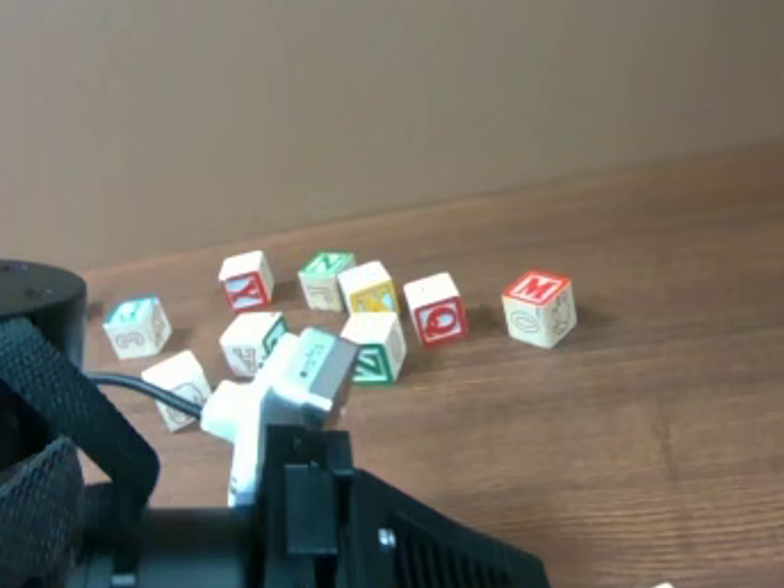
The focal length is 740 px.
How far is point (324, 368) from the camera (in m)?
0.278
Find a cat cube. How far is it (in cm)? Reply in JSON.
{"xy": [541, 311], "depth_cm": 41.9}
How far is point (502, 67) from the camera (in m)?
0.594
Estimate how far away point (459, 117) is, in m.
0.612
